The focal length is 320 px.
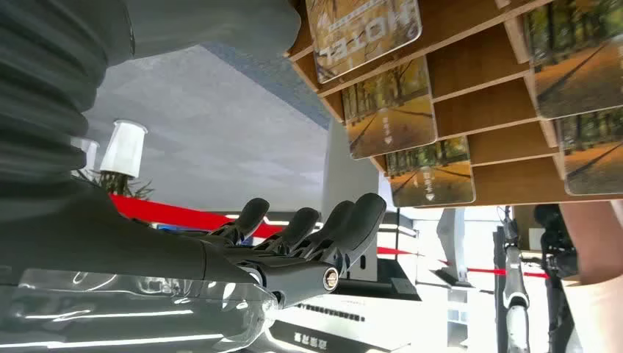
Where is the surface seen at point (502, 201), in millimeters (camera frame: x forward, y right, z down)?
(173, 105, 11)

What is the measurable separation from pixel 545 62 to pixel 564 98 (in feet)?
0.048

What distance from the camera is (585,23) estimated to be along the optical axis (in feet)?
0.341

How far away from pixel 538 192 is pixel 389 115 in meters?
0.088

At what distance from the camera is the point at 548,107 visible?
4.39 inches

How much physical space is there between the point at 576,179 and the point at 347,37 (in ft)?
0.377

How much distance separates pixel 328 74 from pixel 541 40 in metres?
0.079

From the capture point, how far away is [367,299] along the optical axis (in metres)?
0.961

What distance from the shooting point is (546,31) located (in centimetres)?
11.1

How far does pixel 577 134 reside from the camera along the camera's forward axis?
13.3 centimetres

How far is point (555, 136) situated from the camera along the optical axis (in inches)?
5.39

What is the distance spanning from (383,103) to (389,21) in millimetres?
48

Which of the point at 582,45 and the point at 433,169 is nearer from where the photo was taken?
the point at 582,45

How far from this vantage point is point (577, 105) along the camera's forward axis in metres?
0.106

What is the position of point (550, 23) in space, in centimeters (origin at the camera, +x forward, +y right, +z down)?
(11.0, 8.4, -5.5)

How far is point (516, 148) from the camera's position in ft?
0.497

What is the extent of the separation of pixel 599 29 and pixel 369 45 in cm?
7.3

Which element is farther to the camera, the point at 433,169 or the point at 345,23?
the point at 433,169

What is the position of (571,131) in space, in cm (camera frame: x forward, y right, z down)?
(13.4, 11.2, -2.1)

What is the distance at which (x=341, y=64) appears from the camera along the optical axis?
13.2 cm
